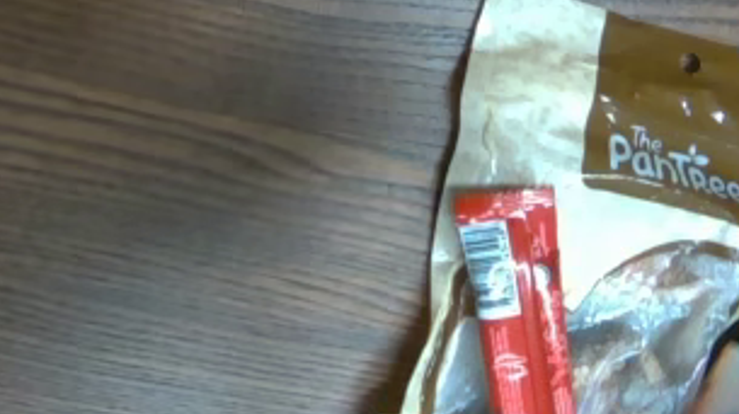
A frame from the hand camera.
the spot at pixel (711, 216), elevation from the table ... 0.03 metres.
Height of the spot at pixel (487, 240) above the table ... 0.03 metres.
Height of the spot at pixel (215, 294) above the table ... 0.00 metres.
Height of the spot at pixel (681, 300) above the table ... 0.02 metres.
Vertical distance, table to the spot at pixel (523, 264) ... 0.03 metres.
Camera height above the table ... 0.27 metres.
